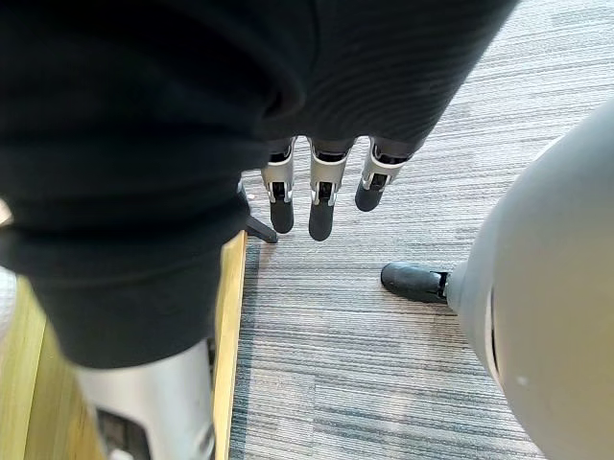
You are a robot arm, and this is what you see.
Prompt: how far between the point at (485, 181) and the floor at (384, 383)
(in centimeters) Format: JSON
Response: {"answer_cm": 39.5}

Prompt: If I'm looking through this camera, how far away is the floor at (384, 383)? (in centimeters) Format: JSON
Response: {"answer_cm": 50.0}

Prompt: The point at (576, 262) and the point at (485, 181): which of them is farther from the lens? Format: JSON
Response: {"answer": "point at (485, 181)"}

